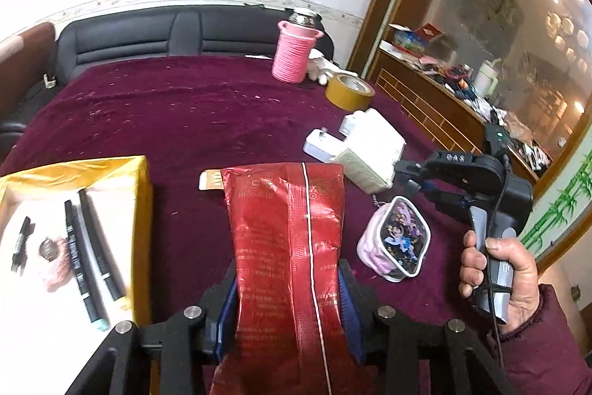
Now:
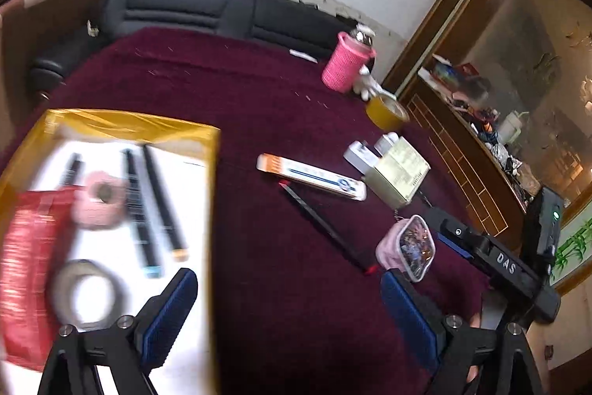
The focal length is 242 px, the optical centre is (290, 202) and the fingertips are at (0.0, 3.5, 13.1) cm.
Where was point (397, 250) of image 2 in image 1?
[379, 245]
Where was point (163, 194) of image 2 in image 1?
[100, 239]
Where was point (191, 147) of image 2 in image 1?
[120, 182]
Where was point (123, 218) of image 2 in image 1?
[71, 273]
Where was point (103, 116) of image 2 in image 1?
[42, 172]
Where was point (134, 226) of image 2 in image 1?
[77, 280]
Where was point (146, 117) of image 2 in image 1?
[77, 164]
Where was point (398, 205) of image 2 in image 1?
[376, 189]
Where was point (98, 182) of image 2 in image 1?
[44, 241]
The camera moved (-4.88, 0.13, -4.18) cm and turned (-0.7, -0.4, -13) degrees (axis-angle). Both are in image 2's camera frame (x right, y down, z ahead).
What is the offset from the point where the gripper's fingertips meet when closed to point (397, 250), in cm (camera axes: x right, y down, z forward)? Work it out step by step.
Match in image 1: (379, 245)
Lens distortion: too large to triangulate
Depth ~ 26.2 cm
Right of the camera ~ 12.7 cm
Down from the camera ~ 5.6 cm
Offset = (right, down, depth) - fingertips = (12.7, 5.6, 26.2) - (0.0, 3.5, 13.1) = (12.7, 2.1, 13.1) cm
If I closed now, would that point be between the fingertips? no
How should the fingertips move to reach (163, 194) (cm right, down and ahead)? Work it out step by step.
Match in image 1: (100, 239)
Lens distortion: too large to triangulate
Depth ~ 20.9 cm
Right of the camera ~ -12.1 cm
Down from the camera ~ -0.7 cm
Offset = (right, down, depth) - fingertips = (-12.1, -0.7, 20.9) - (0.0, 3.5, 13.1) = (-12.1, -4.2, 7.8) cm
If I closed now, would that point be between the fingertips? no
